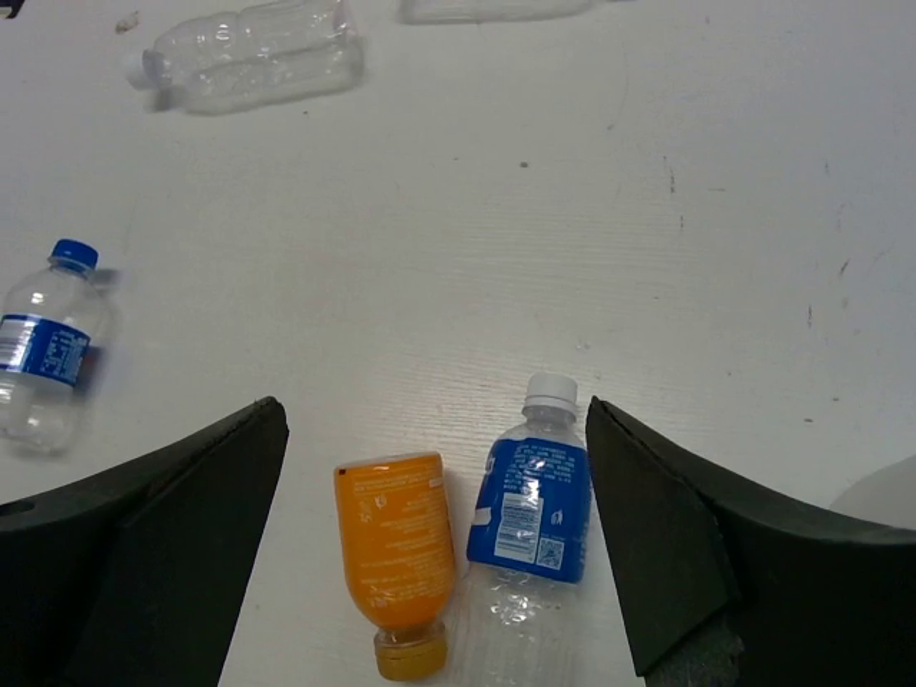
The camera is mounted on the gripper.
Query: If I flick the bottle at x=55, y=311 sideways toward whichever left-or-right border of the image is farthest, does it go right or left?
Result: Right.
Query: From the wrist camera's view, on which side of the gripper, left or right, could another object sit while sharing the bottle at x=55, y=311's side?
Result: Left.
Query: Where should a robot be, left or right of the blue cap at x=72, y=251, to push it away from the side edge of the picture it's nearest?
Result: Left.
